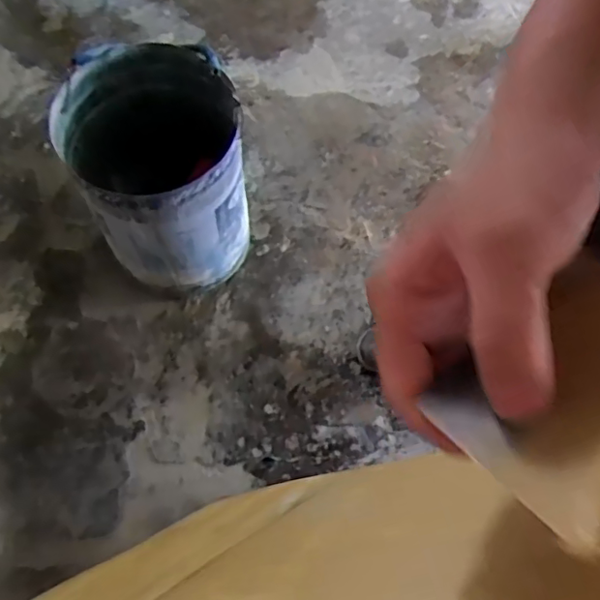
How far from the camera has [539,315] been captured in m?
0.19

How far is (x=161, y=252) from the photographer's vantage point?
887 mm

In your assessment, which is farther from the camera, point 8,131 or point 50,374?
point 8,131

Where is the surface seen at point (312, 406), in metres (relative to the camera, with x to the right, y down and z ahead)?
(0.021, 0.186, 1.012)

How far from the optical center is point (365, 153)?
1.17 meters

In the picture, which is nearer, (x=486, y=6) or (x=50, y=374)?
(x=50, y=374)

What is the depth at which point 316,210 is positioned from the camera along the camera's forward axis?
112.8 centimetres

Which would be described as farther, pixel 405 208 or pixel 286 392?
pixel 405 208

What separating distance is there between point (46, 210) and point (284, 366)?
0.54m

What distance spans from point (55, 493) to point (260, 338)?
414 millimetres

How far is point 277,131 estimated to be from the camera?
1.10 m

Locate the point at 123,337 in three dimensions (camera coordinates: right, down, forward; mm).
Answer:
(-320, 68, 1053)

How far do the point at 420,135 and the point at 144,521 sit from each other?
2.981 ft

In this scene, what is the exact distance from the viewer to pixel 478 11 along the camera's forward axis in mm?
1431

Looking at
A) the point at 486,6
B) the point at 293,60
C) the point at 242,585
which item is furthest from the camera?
the point at 486,6

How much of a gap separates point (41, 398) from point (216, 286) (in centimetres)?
34.6

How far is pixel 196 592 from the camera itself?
0.945ft

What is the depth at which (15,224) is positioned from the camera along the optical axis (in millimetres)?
1095

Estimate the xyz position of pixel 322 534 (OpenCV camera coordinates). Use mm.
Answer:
(12, 121, 299)

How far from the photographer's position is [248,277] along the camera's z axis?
106.7 cm

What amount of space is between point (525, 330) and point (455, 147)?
112.2cm

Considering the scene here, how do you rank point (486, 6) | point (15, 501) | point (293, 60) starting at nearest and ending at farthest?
point (15, 501) → point (293, 60) → point (486, 6)

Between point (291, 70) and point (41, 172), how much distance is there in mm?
541
